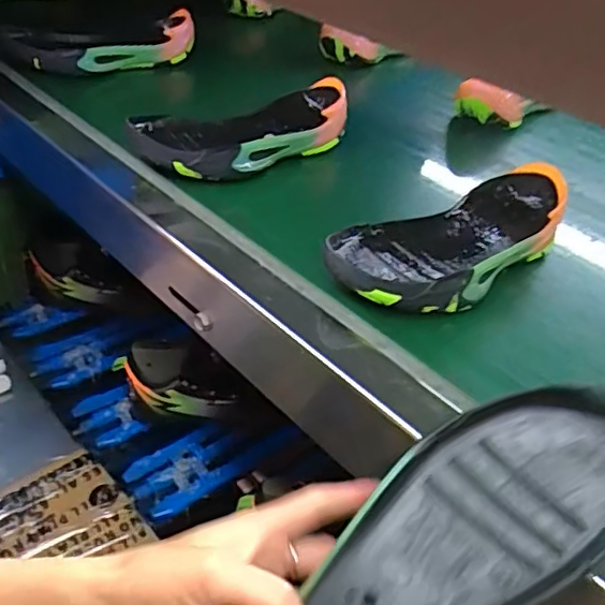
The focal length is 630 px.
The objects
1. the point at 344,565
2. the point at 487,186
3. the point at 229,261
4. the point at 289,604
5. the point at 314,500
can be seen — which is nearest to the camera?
the point at 289,604

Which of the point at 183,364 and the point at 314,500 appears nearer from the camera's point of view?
the point at 314,500

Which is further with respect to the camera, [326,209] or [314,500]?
[326,209]

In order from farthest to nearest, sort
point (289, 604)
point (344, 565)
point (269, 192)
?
1. point (269, 192)
2. point (344, 565)
3. point (289, 604)

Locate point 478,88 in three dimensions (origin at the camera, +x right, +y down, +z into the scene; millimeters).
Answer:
(203, -246, 730)

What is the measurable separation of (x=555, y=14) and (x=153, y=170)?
25.36 inches

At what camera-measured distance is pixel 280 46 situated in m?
1.142

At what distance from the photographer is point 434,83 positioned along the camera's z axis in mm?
912

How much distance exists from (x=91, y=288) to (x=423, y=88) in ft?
1.955

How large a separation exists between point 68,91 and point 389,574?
67.5 centimetres

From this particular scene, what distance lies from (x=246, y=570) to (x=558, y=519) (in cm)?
15.5

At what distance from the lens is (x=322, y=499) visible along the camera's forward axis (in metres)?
0.353

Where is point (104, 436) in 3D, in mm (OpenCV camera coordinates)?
(-270, 182, 866)

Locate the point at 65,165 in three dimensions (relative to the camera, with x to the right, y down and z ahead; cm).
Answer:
(-28.1, -16.3, 75.5)

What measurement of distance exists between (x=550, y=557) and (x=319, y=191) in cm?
45.7

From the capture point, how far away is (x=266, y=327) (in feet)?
2.650

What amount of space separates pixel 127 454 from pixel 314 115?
1.654ft

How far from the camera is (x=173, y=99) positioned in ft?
2.758

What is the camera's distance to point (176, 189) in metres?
0.590

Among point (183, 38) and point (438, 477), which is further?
point (183, 38)

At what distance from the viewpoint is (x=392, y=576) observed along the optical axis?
31.5 centimetres

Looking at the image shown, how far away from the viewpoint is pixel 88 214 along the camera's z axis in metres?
0.797

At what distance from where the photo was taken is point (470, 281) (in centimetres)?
45.9
